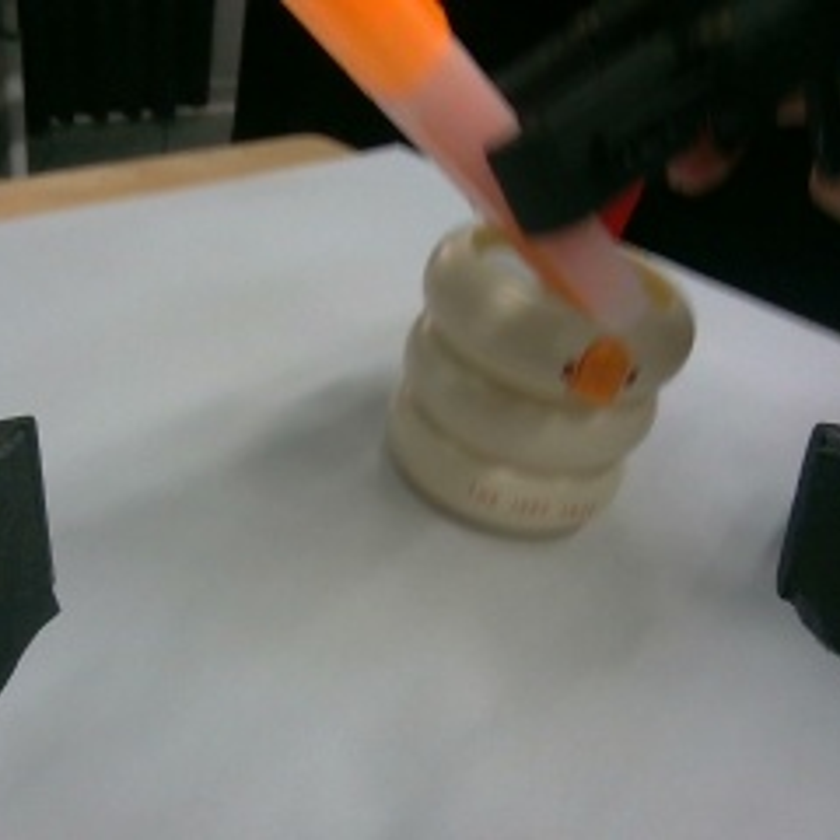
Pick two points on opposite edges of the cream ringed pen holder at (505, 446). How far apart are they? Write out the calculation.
Actual size ≈ 9.4 cm
Edges: (407, 356), (652, 414)
Apparent size = √((652 − 407)² + (414 − 356)²) = 252 px
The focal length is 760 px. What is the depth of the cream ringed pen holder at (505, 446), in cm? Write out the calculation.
Distance = focal length × actual size ÷ apparent size = 760 × 9.4 ÷ 252 = 28.3 cm
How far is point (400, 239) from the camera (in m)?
0.53
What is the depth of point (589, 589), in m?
0.29
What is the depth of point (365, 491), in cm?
31.1
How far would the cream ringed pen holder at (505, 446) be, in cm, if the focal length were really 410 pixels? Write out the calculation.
Distance = focal length × actual size ÷ apparent size = 410 × 9.4 ÷ 252 = 15.3 cm
